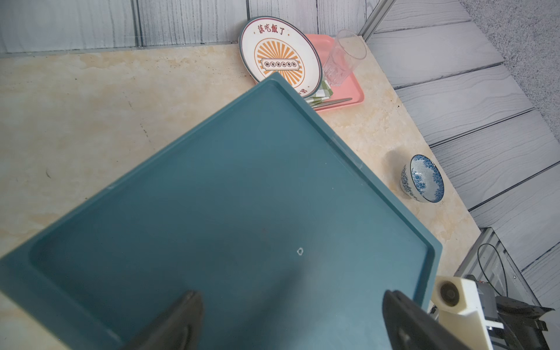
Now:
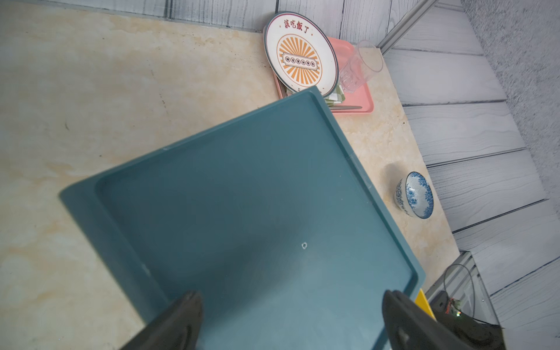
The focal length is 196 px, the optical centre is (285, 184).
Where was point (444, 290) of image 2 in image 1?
[470, 273]
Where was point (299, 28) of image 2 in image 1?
[274, 31]
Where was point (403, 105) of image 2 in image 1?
[395, 88]
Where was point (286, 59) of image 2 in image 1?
[265, 64]
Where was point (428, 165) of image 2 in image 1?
[431, 145]
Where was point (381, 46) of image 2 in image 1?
[362, 33]
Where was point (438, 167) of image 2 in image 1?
[442, 145]
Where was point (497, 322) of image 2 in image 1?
[534, 298]
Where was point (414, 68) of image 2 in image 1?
[400, 48]
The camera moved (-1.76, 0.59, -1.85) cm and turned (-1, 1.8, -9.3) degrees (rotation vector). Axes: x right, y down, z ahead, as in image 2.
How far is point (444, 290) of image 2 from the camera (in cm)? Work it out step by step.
Same point in image 1: (470, 273)
Lens distortion: small, but non-square pixels can throw off triangulation
Estimated depth ≈ 53.7 cm
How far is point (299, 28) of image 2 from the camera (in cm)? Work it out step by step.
Same point in image 1: (274, 31)
Lens distortion: small, but non-square pixels can throw off triangulation
Estimated depth ≈ 47.0 cm
